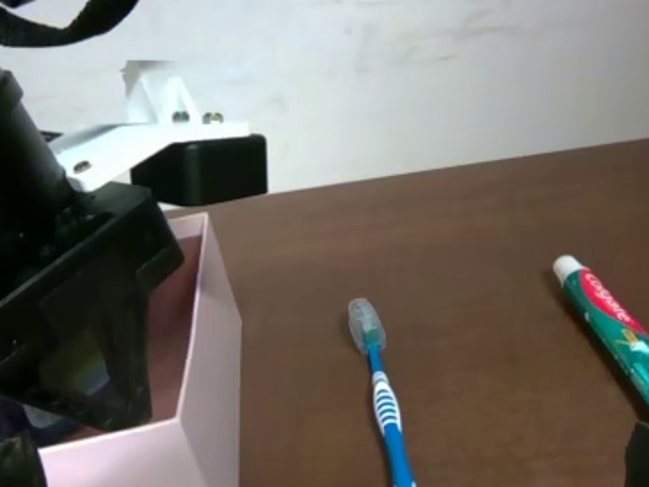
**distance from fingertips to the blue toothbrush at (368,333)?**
27.3 cm

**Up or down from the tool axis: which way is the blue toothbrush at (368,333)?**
down

